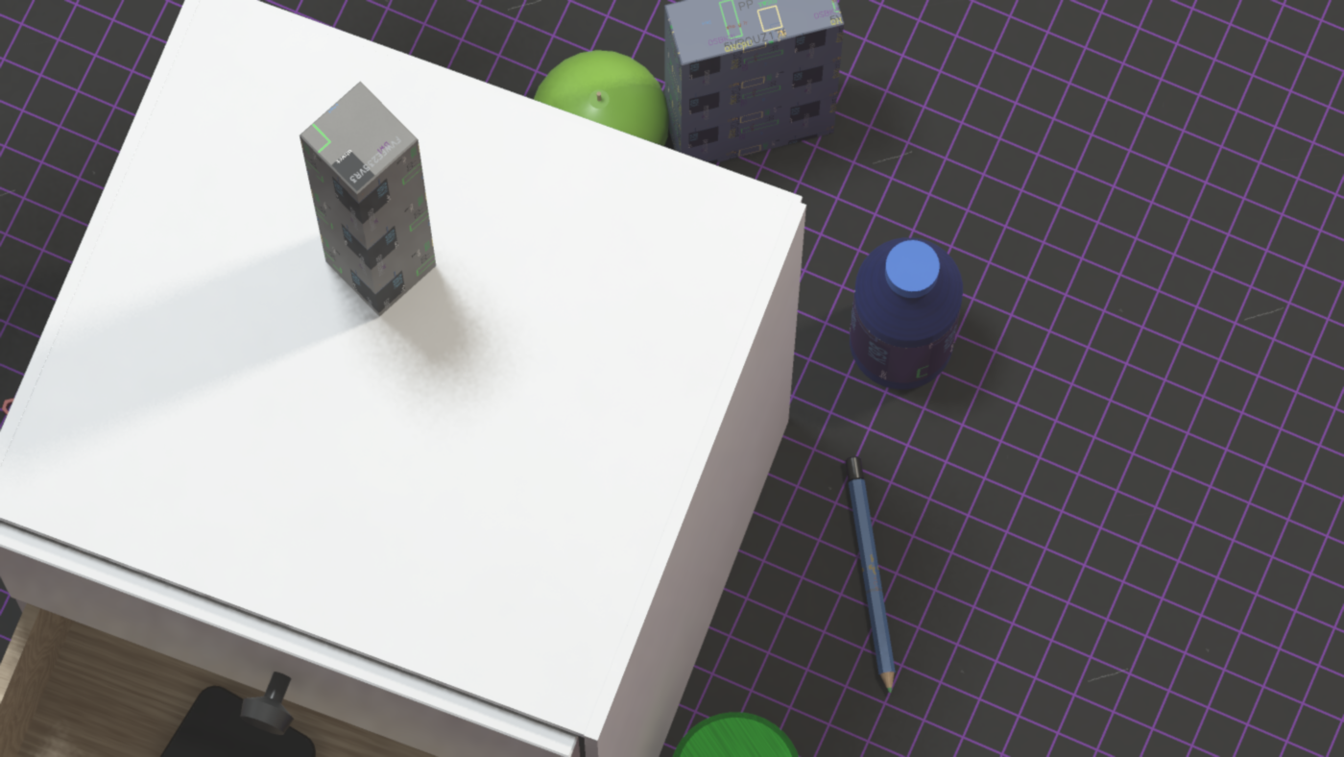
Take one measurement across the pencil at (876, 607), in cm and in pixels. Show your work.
Actual span: about 14.1 cm
Opposite edges: (852, 456), (890, 691)
Span in the image = sqrt((890 - 852)^2 + (691 - 456)^2) = 238 px
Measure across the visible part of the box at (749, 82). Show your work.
Actual span: about 10.1 cm
Opposite edges: (664, 82), (837, 82)
Span in the image = 837 - 664 = 173 px
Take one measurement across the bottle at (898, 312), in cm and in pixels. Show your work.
Actual span: about 6.1 cm
Opposite edges: (852, 306), (958, 321)
Span in the image = sqrt((958 - 852)^2 + (321 - 306)^2) = 107 px
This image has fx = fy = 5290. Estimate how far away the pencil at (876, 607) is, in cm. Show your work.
Distance = focal length * actual span / span in the image = 5290 * 14.1 / 238 = 313.4 cm
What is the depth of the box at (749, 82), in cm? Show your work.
Distance = focal length * actual span / span in the image = 5290 * 10.1 / 173 = 308.8 cm
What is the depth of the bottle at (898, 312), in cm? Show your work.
Distance = focal length * actual span / span in the image = 5290 * 6.1 / 107 = 301.6 cm
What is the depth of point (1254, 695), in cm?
305.3
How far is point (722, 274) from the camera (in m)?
2.689
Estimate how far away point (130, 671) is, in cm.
290.7
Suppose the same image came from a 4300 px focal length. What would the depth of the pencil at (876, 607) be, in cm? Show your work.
Distance = focal length * actual span / span in the image = 4300 * 14.1 / 238 = 254.7 cm
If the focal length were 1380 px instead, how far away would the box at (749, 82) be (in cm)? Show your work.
Distance = focal length * actual span / span in the image = 1380 * 10.1 / 173 = 80.6 cm
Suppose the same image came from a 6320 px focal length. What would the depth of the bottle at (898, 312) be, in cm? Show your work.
Distance = focal length * actual span / span in the image = 6320 * 6.1 / 107 = 360.3 cm
